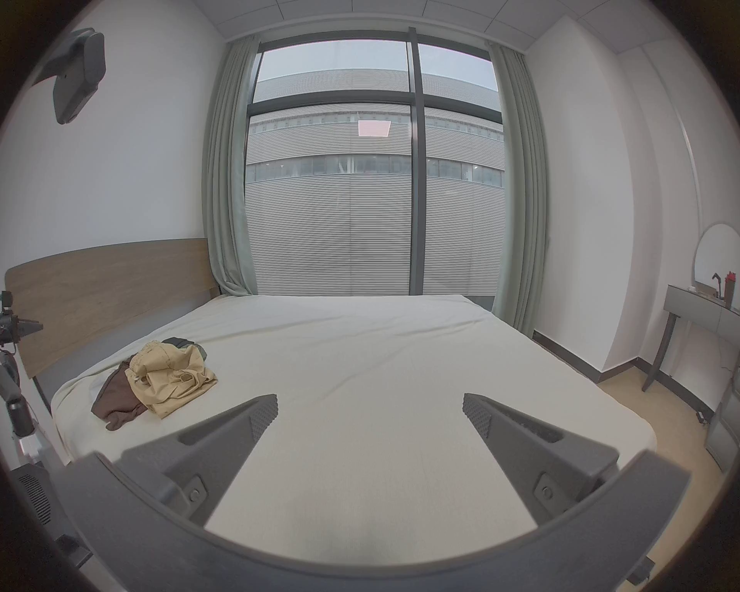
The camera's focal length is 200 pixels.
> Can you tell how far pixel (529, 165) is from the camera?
112.4 centimeters
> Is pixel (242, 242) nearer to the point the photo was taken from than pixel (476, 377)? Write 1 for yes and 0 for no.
0
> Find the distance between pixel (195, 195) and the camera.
113.1 centimeters
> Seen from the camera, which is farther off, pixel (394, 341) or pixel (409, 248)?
pixel (409, 248)
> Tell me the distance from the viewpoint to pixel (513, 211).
123.9 centimeters
